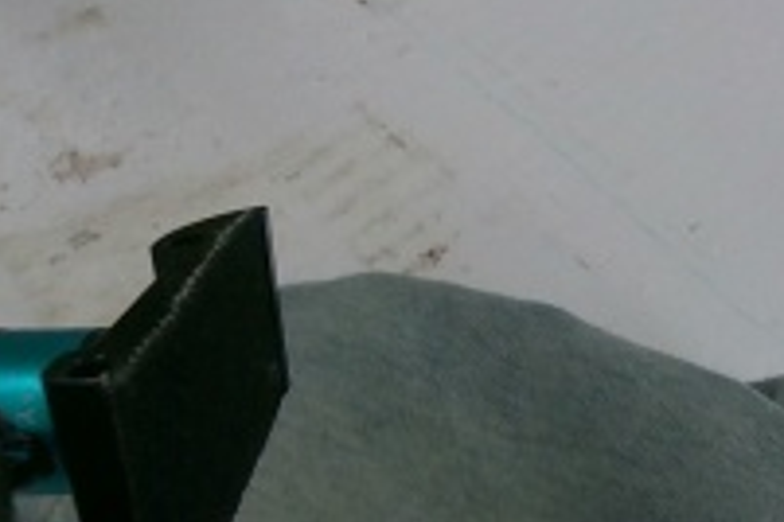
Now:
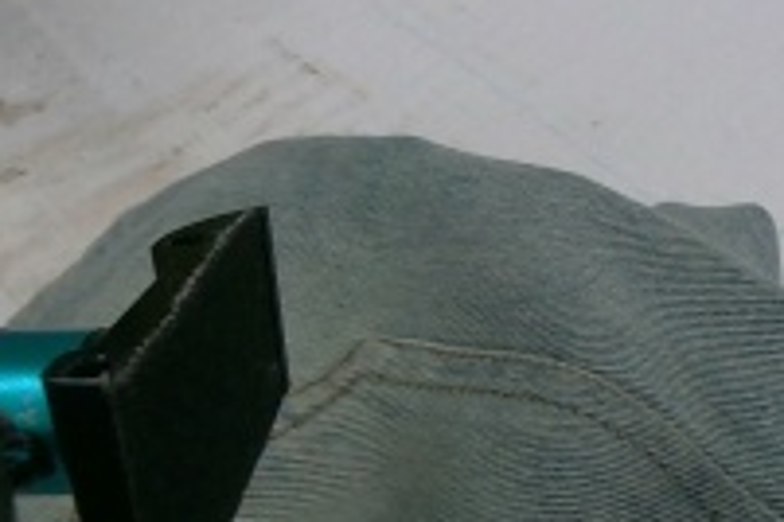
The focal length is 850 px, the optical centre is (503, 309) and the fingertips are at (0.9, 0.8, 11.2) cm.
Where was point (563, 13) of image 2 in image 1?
[660, 97]
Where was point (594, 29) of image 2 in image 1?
[692, 117]
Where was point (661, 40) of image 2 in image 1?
[761, 136]
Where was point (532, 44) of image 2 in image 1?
[628, 130]
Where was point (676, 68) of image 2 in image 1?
[777, 169]
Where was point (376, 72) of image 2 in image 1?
[466, 150]
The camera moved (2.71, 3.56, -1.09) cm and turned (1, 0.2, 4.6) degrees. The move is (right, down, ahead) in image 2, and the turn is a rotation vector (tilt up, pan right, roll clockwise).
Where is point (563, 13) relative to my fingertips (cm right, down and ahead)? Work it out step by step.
Match in image 1: (660, 97)
Lens distortion: small
With the camera's turn undone = (660, 97) rotated by (-1, -0.2, -4.6) degrees = (639, 101)
Parallax in y = 101 - 13 = 88 px
Pixels from centre = 101 - 309 = -208 px
Depth = (focal length * move down - pixels from centre * move ahead) / parallax = (850 * 3.56 - (-208) * (-1.09)) / 88 = (3026 - 226.72) / 88 = 2799.28 / 88 = 31.8 cm
Right of the camera = (x - centre x) * depth / focal length = (563 - 503) * 31.8 / 850 = 2.2 cm
Down from the camera = (y - centre y) * depth / focal length = (13 - 309) * 31.8 / 850 = -11.1 cm
From the fingertips = (right, down, depth) - fingertips = (2.2, -11.1, 31.8) - (0.9, 0.8, 11.2) = (1.3, -11.9, 20.6) cm
Would closing now pinch that exact spot? no
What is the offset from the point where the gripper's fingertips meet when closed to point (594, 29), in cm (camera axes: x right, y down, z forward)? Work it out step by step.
Match in image 1: (692, 117)
Lens distortion: small
With the camera's turn undone = (692, 117) rotated by (-1, -0.2, -4.6) degrees = (673, 118)
Parallax in y = 118 - 29 = 89 px
Pixels from centre = 118 - 309 = -191 px
Depth = (focal length * move down - pixels from centre * move ahead) / parallax = (850 * 3.56 - (-191) * (-1.09)) / 89 = (3026 - 208.19) / 89 = 2817.81 / 89 = 31.7 cm
Right of the camera = (x - centre x) * depth / focal length = (594 - 503) * 31.7 / 850 = 3.4 cm
Down from the camera = (y - centre y) * depth / focal length = (29 - 309) * 31.7 / 850 = -10.4 cm
From the fingertips = (right, down, depth) - fingertips = (3.4, -10.4, 31.7) - (0.9, 0.8, 11.2) = (2.5, -11.2, 20.5) cm
Would closing now pinch that exact spot? no
